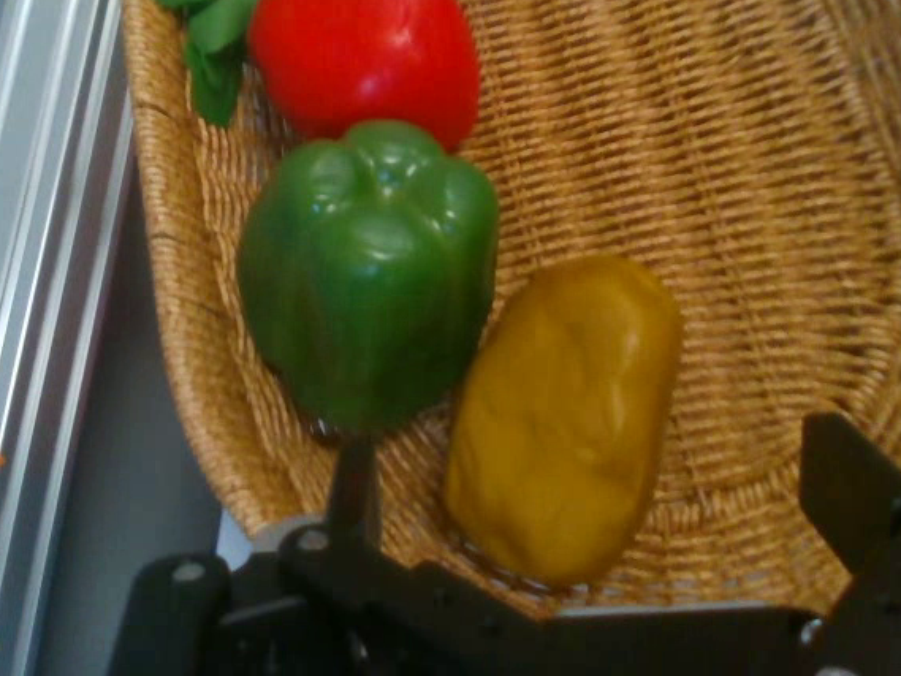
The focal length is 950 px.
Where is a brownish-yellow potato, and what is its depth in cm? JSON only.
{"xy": [572, 379], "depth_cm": 25.5}
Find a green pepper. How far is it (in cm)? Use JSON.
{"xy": [368, 249], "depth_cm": 24.4}
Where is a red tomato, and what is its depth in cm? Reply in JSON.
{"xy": [361, 35], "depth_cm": 29.2}
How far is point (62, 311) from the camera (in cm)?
46.7
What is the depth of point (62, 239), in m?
0.470
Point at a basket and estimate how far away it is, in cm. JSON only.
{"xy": [699, 106], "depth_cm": 31.8}
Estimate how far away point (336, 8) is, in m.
0.294
